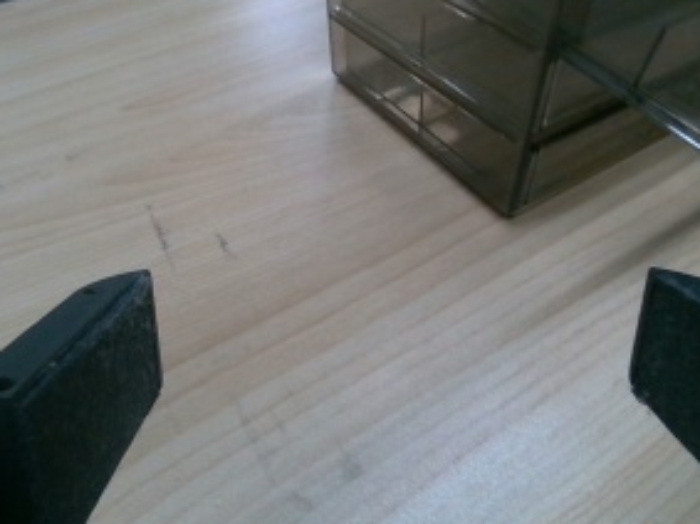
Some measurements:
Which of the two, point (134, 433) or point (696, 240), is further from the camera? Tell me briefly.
Point (696, 240) is deeper.
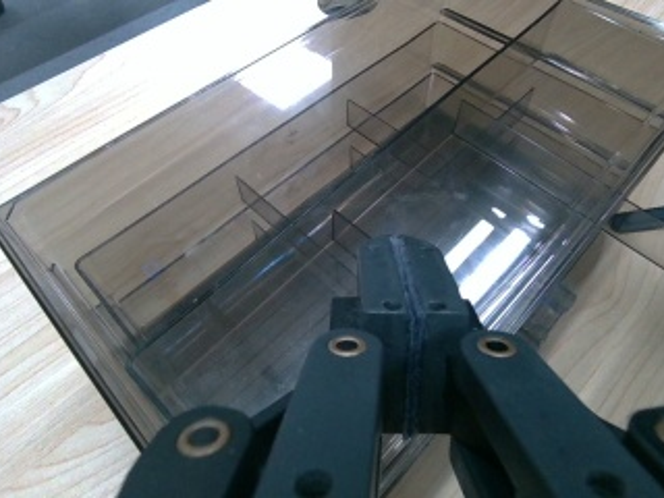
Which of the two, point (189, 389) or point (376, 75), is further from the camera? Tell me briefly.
Point (376, 75) is deeper.
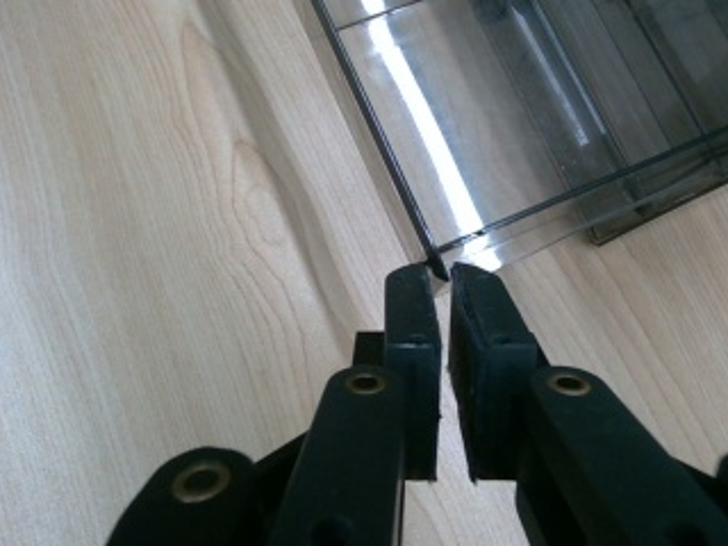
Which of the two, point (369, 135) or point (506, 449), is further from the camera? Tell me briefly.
Point (369, 135) is deeper.
